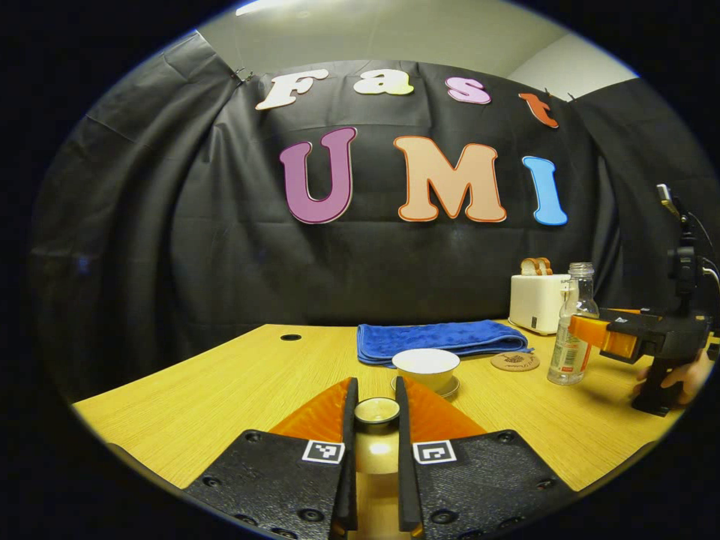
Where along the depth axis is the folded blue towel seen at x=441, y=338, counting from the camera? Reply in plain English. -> Seen from the camera, the folded blue towel seen at x=441, y=338 lies at a depth of 42.2 centimetres.
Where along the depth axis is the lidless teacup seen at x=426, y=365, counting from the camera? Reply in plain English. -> Seen from the camera, the lidless teacup seen at x=426, y=365 lies at a depth of 26.3 centimetres.
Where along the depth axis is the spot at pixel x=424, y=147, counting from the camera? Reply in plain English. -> Seen from the camera, the spot at pixel x=424, y=147 lies at a depth of 64.5 centimetres.
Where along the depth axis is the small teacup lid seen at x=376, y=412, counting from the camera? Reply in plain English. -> Seen from the camera, the small teacup lid seen at x=376, y=412 lies at a depth of 9.6 centimetres.
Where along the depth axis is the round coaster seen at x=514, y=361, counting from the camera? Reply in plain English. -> Seen from the camera, the round coaster seen at x=514, y=361 lies at a depth of 31.8 centimetres.
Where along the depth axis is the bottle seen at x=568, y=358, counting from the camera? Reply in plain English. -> Seen from the camera, the bottle seen at x=568, y=358 lies at a depth of 20.1 centimetres.
